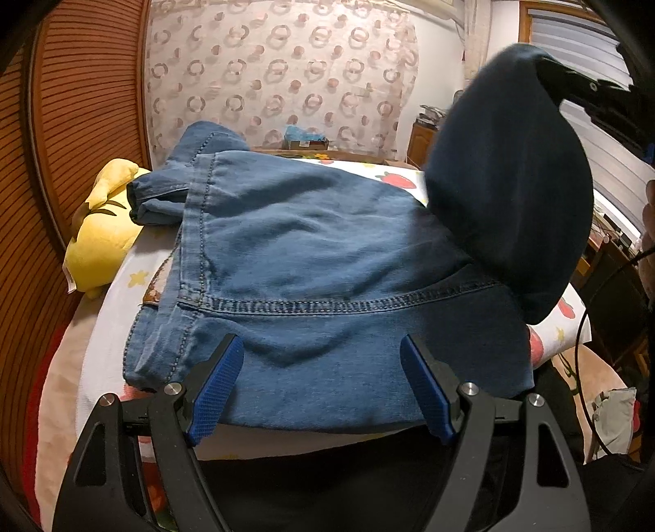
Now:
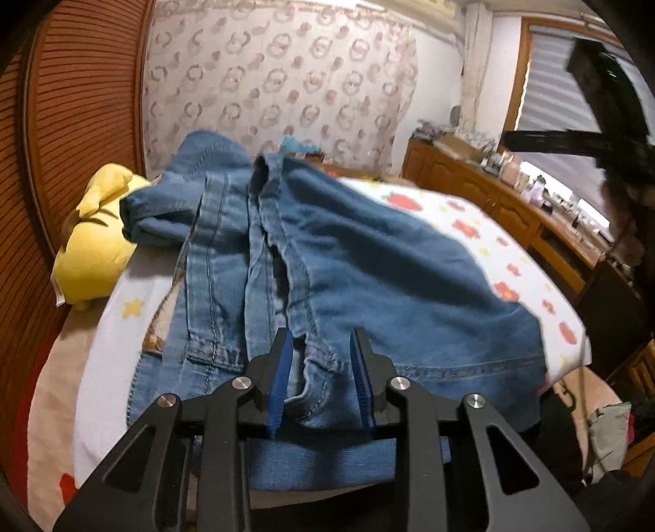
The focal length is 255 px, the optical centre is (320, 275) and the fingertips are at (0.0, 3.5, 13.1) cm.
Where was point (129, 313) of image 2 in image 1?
[134, 282]
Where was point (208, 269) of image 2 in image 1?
[201, 230]
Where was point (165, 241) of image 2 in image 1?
[167, 218]
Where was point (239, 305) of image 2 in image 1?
[225, 261]
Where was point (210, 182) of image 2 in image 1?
[198, 159]
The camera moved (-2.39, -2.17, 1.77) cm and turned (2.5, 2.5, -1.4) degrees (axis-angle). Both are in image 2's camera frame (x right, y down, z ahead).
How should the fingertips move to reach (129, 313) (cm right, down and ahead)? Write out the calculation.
Same point in image 1: (134, 282)
Lens distortion: too large to triangulate
Depth ≈ 16.9 cm
Right of the camera ≈ -16.2 cm
Down from the camera ≈ 3.2 cm
Offset = (right, down, depth) − fingertips = (-16.2, 3.2, 16.9) − (0.0, 3.5, 13.1) = (-16.2, -0.3, 3.8) cm
Between the fingers? no
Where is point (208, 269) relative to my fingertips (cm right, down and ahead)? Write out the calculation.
Same point in image 1: (201, 230)
Lens distortion: too large to triangulate
Depth ≈ 14.9 cm
Right of the camera ≈ -7.0 cm
Down from the camera ≈ -0.4 cm
Offset = (right, down, depth) − fingertips = (-7.0, -0.4, 14.9) − (0.0, 3.5, 13.1) = (-7.0, -3.9, 1.8) cm
Between the fingers? no
